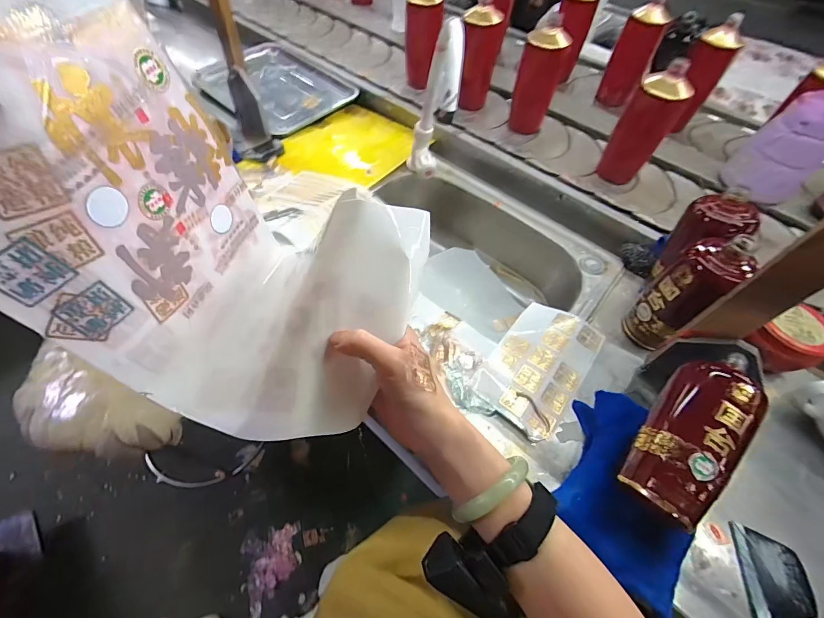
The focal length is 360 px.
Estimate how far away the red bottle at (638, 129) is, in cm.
63.8
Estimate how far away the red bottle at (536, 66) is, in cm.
72.5
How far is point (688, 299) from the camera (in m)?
0.448
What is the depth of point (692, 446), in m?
0.336
